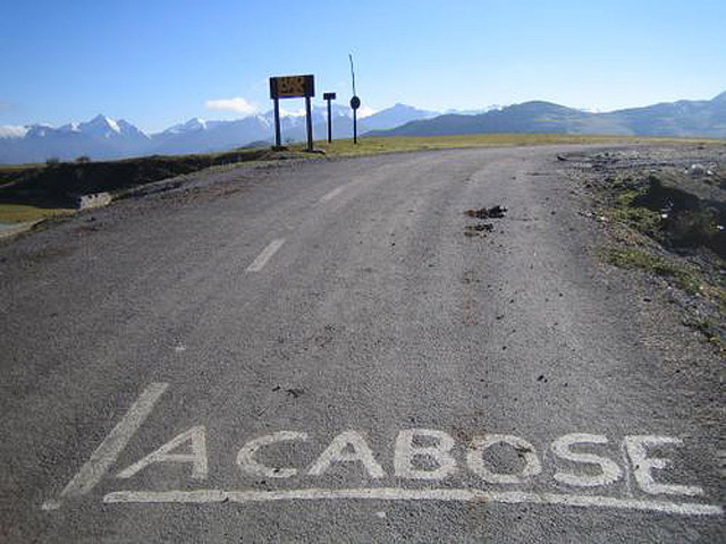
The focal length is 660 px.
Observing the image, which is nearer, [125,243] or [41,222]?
[125,243]

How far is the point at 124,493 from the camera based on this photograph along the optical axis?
12.3ft

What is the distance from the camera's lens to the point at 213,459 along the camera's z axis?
13.3 feet

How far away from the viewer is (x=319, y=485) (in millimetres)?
3809

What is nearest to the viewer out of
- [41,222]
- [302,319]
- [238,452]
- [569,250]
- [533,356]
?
[238,452]

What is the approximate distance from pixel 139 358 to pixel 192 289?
2.07m

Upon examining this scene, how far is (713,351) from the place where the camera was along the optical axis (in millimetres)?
5594

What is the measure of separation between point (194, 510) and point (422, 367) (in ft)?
7.49

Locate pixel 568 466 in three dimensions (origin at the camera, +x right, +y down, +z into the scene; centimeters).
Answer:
(122, 116, 393)

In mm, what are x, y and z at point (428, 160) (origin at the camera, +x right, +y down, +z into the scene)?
(2369, -4070, 24078)

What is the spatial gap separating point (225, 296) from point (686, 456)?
4.83 metres

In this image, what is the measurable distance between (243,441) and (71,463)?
1.04m

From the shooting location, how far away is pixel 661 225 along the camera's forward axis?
11406mm

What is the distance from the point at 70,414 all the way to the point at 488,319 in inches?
148

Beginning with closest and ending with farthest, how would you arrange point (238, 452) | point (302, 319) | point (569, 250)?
point (238, 452), point (302, 319), point (569, 250)

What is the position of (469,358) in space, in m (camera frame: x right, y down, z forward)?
(0.88, 0.72, 5.48)

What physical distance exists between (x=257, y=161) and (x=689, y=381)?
2285 cm

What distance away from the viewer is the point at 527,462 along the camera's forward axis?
3.99m

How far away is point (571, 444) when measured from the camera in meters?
4.17

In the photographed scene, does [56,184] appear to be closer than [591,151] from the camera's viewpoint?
No

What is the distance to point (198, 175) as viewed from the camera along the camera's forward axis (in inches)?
787

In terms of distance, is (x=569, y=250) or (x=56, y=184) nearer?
(x=569, y=250)

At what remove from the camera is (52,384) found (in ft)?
16.9
